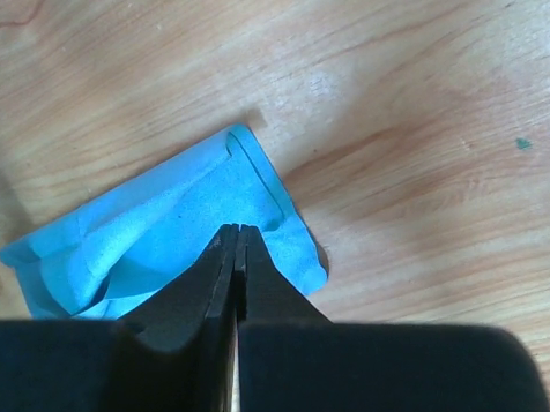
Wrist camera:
**What distance separates the point at (116, 102) from the camera?
A) 16.4 cm
B) 25.7 cm**
A

**depth from camera for the point at (343, 135)
A) 29.6 cm
B) 3.4 cm
C) 7.0 cm
D) 14.4 cm**
D

**How much is the distance from the point at (343, 135) to the point at (451, 34)?
A) 0.9 cm
B) 0.4 cm
C) 1.9 cm
D) 3.9 cm**
D

